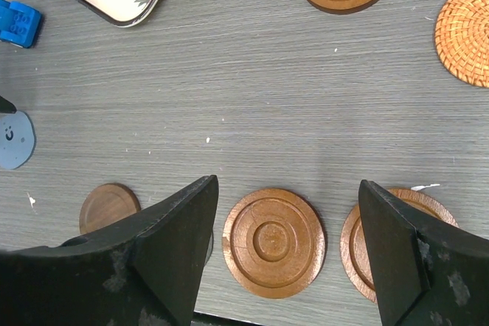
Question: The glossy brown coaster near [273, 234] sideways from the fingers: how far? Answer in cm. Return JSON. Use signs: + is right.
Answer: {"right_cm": -1.6}

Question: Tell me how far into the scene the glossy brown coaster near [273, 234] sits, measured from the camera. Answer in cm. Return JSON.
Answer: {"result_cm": 32.8}

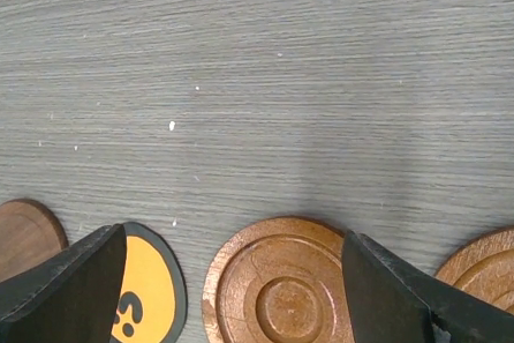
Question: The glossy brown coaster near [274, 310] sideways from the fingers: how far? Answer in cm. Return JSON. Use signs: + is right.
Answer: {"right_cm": 2.3}

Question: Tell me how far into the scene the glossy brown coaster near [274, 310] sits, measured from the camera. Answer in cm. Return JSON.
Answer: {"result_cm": 28.8}

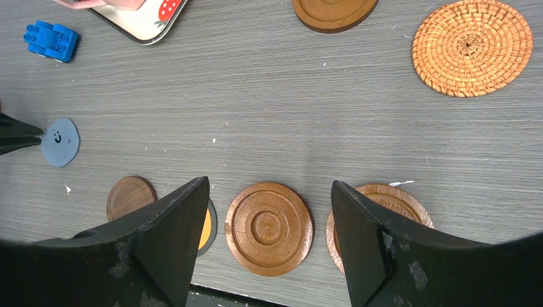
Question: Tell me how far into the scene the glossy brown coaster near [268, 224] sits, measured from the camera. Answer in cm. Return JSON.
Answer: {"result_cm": 33.2}

